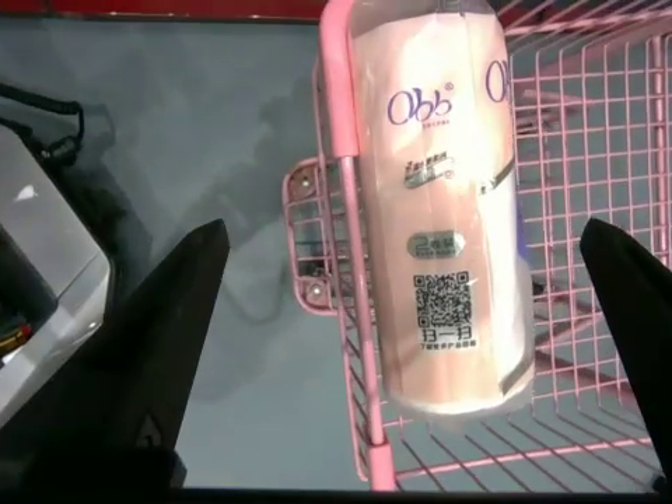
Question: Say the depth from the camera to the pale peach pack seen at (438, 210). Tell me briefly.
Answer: 21.5 centimeters.

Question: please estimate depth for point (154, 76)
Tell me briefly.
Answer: It's roughly 88.5 centimeters from the lens.

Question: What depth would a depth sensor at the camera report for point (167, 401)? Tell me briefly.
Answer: Somewhere near 9.1 centimeters.

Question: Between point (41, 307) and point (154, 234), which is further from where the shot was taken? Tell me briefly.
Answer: Farther: point (154, 234)

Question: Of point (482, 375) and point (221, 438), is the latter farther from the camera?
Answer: Yes.

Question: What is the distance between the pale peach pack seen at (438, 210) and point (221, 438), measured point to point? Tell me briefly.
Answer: They're about 95.8 centimeters apart.

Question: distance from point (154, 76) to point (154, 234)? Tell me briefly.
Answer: Just about 30.1 centimeters.

